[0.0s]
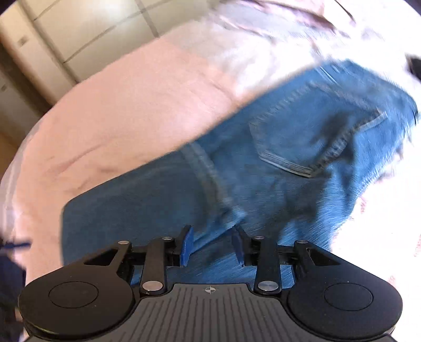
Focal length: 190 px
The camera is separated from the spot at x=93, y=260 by seventy-two millimetres.
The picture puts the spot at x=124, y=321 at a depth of forty millimetres.
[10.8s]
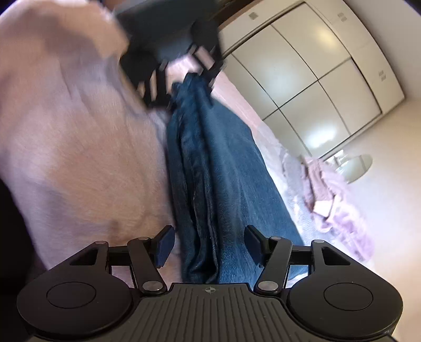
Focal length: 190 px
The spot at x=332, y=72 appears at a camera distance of one thousand seven hundred sixty-one millimetres.
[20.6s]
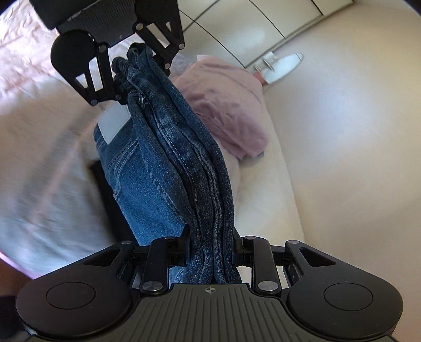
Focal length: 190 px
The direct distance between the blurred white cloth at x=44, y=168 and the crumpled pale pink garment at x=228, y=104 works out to six hundred twenty-four millimetres.
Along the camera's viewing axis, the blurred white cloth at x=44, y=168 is three hundred six millimetres out.
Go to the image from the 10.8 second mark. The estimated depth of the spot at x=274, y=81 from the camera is two thousand fifteen millimetres.
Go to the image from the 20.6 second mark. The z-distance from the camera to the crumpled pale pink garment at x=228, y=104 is six hundred eighty-six millimetres.
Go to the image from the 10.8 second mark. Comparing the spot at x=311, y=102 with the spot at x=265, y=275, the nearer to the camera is the spot at x=265, y=275.
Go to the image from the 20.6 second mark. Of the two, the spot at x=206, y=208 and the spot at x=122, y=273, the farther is the spot at x=206, y=208.
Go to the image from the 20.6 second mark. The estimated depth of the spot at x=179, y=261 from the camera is ninety-five millimetres.
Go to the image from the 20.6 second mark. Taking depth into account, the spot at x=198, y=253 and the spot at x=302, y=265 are sixty-two millimetres apart.
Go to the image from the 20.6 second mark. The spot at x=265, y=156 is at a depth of seven hundred seventy-one millimetres.
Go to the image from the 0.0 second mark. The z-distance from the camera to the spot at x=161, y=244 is ninety-three millimetres.
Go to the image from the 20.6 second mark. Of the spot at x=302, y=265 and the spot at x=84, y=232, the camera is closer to the spot at x=302, y=265.
